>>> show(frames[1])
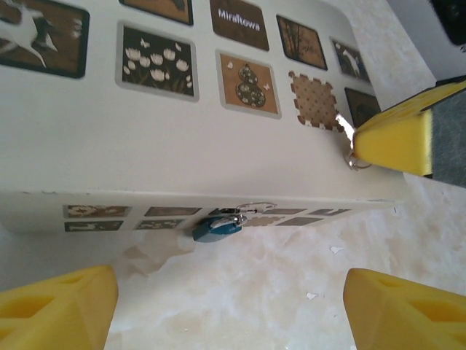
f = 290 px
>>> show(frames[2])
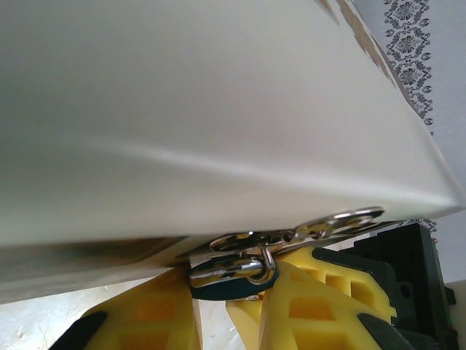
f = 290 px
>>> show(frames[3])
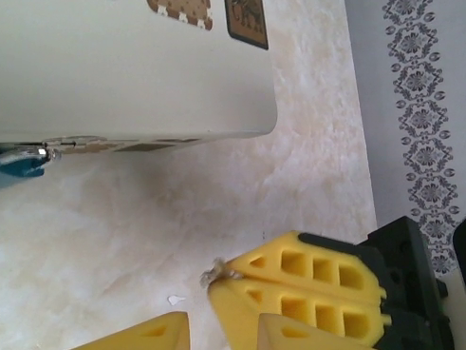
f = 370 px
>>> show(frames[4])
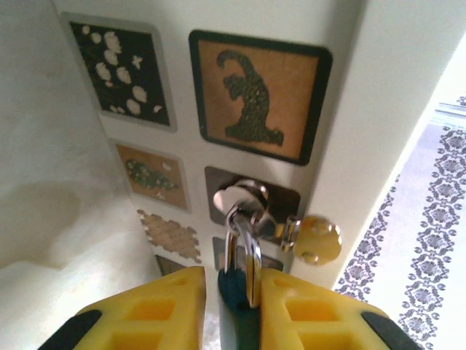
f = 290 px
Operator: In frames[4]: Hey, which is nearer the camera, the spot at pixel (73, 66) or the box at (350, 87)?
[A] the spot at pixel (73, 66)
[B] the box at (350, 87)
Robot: B
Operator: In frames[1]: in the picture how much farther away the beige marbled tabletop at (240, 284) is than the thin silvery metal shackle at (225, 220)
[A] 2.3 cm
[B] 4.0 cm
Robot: B
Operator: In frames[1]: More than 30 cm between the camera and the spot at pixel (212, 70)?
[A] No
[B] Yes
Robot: A
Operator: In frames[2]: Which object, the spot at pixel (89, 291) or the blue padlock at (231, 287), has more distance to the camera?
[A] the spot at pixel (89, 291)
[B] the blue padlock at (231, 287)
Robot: A
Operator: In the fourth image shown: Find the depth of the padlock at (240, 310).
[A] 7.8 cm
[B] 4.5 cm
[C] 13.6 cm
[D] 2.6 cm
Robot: A
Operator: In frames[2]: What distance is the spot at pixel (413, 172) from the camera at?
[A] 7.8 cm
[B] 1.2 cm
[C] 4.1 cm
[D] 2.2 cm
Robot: A
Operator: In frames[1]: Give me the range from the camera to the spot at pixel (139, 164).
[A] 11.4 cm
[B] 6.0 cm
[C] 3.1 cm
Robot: A
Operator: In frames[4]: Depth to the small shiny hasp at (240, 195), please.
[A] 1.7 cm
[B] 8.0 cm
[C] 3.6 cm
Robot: B
